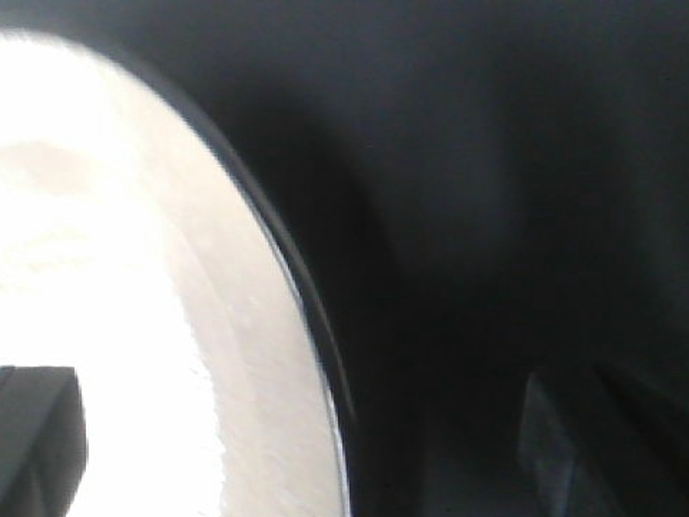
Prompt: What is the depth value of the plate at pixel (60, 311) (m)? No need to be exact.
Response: roughly 0.20 metres

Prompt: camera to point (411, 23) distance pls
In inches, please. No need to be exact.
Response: roughly 7 inches

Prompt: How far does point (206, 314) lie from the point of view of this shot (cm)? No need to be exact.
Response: roughly 16 centimetres

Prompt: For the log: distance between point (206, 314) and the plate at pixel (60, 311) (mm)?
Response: roughly 67 millimetres

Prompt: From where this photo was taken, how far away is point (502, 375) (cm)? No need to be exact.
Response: roughly 16 centimetres

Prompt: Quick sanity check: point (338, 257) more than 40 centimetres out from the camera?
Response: no

